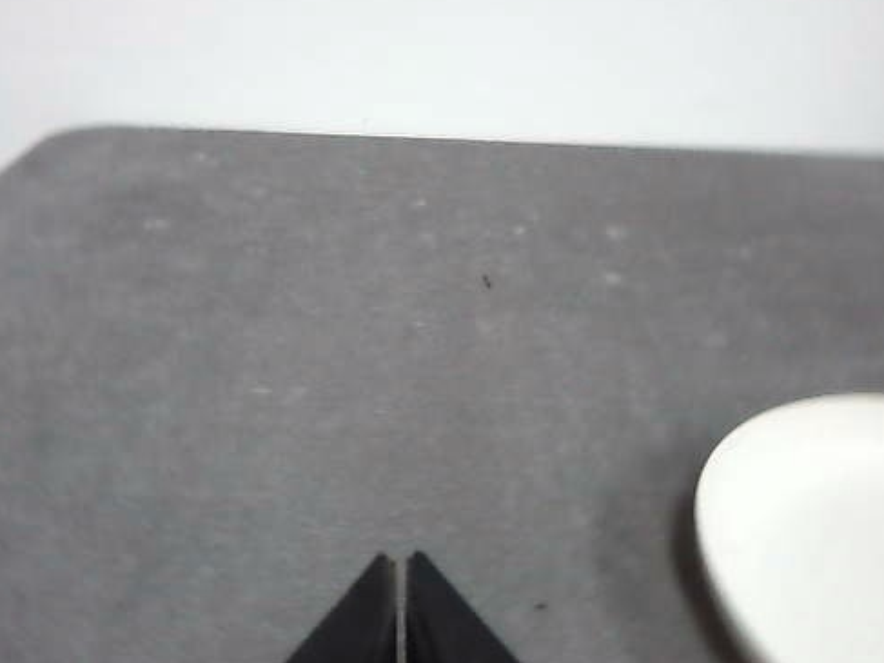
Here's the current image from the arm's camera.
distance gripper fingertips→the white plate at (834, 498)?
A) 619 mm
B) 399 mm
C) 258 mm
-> C) 258 mm
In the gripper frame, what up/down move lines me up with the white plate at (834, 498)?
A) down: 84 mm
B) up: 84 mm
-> A) down: 84 mm
